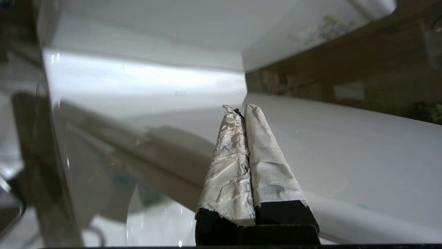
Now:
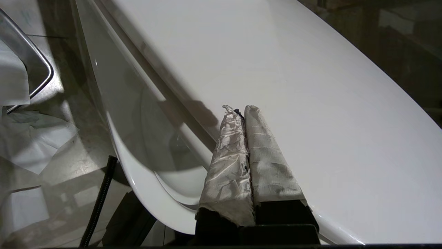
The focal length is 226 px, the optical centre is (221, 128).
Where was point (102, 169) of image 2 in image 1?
out of view
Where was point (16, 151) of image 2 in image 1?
out of view
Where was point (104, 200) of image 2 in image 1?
out of view
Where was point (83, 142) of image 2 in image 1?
out of view
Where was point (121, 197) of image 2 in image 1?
out of view
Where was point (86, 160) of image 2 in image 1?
out of view
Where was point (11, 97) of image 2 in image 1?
out of view
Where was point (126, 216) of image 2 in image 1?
out of view
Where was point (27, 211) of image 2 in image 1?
out of view
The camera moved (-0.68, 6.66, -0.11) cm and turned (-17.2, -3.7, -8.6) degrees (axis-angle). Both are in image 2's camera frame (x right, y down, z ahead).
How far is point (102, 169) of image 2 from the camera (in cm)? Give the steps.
In image 1: out of view, so can't triangulate
Estimated depth ≈ 74.9 cm
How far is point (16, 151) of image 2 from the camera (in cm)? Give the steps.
In image 1: out of view, so can't triangulate
Estimated depth ≈ 60.2 cm
